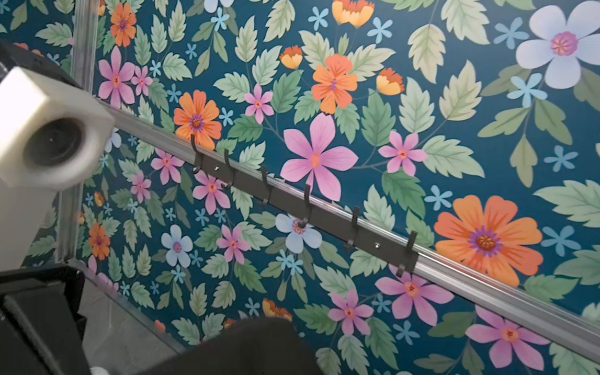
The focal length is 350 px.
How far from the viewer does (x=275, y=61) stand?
56.1 centimetres

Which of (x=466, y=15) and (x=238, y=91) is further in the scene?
(x=238, y=91)

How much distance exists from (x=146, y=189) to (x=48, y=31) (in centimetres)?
37.9

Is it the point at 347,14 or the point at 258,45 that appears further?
the point at 258,45

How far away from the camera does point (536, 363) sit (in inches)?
20.64

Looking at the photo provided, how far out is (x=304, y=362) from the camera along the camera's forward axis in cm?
8.3

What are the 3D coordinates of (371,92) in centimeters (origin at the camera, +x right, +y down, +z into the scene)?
(10.1, -13.2, 51.5)

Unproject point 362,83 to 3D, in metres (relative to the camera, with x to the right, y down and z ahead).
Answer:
(0.090, -0.144, 0.516)

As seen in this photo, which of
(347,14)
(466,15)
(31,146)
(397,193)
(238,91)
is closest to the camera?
(31,146)

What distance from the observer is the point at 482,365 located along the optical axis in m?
0.55

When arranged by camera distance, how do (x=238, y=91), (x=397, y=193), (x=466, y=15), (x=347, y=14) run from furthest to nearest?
(x=238, y=91) > (x=397, y=193) > (x=347, y=14) > (x=466, y=15)

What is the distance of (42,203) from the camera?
13.3 cm

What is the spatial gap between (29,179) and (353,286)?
1.804ft

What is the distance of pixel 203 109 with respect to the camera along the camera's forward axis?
644 millimetres

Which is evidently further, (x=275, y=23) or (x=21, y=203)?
(x=275, y=23)

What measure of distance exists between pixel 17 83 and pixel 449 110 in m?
0.48

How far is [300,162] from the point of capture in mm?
589

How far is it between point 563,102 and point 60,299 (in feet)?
1.68

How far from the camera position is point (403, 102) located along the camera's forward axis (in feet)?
1.65

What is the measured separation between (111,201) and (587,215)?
0.86 meters

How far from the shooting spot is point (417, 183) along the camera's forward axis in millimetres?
524

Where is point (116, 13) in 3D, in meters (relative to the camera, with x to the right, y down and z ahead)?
(-0.396, -0.352, 0.682)

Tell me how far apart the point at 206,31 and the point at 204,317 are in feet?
1.78
